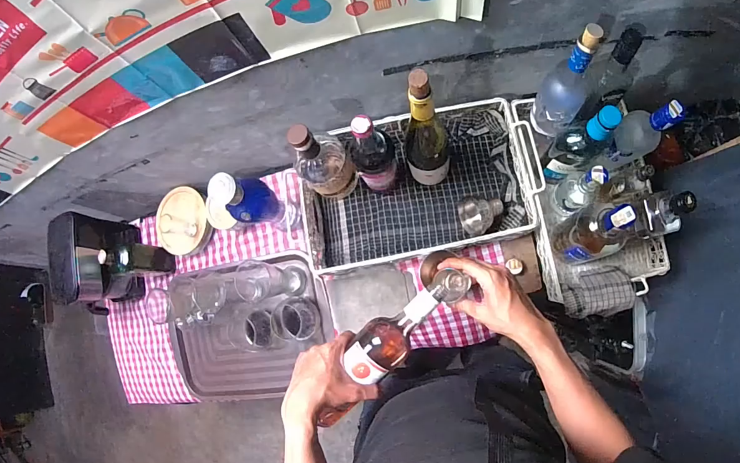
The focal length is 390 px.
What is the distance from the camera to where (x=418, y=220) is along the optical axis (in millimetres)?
730

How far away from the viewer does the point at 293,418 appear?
443mm

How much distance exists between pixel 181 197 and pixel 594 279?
89.7cm

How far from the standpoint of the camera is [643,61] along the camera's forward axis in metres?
0.553

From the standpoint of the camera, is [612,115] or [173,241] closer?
[612,115]

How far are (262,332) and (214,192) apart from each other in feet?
1.106

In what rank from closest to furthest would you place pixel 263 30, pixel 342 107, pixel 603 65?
pixel 263 30 → pixel 603 65 → pixel 342 107

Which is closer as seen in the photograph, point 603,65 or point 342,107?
point 603,65

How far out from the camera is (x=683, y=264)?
0.592 meters

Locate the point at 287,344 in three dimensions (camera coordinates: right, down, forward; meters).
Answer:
(-0.182, 0.238, 0.783)

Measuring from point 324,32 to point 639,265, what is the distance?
71.0 centimetres

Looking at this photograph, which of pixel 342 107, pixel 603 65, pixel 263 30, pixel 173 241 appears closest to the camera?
pixel 263 30

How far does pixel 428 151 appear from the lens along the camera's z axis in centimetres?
57.3

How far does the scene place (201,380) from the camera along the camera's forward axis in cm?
83.1

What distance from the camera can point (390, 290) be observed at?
2.357 ft

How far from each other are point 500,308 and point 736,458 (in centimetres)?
59.9

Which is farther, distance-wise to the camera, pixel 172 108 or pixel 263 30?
pixel 172 108

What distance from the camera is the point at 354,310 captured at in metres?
0.721

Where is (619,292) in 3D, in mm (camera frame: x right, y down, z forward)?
(426, 112, 560)

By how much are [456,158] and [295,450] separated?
0.582m

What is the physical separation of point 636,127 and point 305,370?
592 millimetres

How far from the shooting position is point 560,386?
40.7 centimetres

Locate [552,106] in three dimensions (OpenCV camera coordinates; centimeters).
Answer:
(28.0, -19.9, 53.1)
